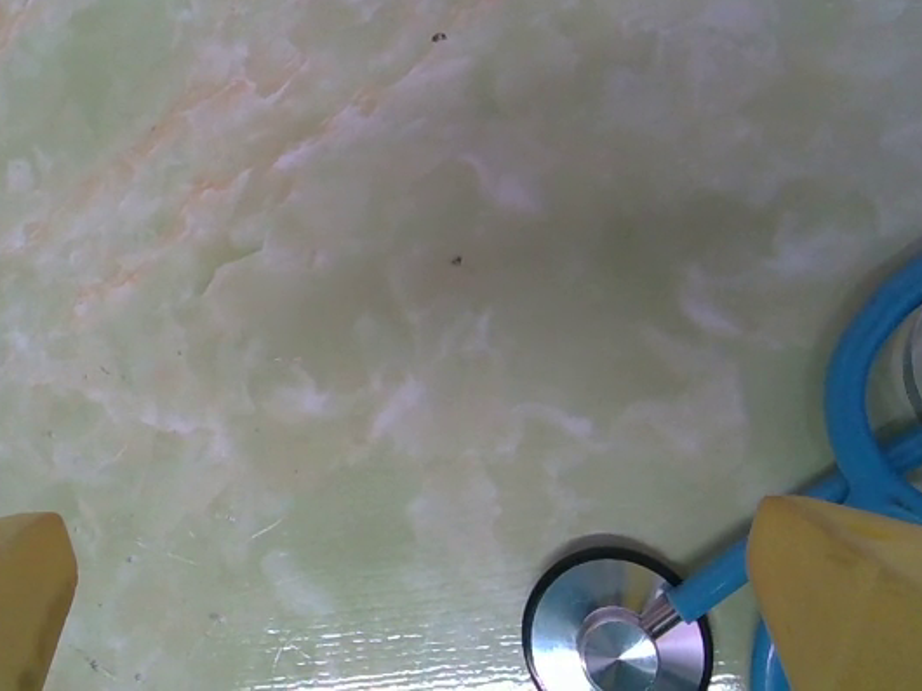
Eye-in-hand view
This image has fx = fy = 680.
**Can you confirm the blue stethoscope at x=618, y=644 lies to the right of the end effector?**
Yes

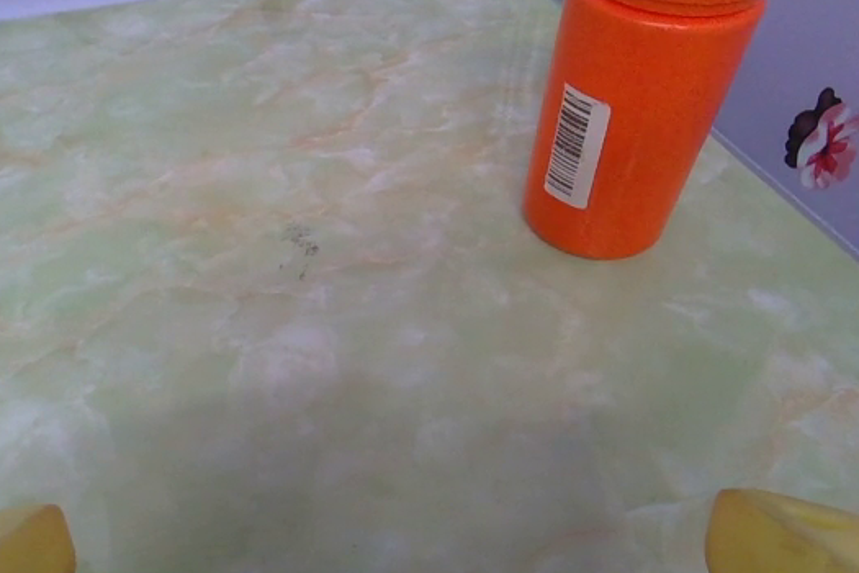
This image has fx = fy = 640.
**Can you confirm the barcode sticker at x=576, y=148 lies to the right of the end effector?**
Yes

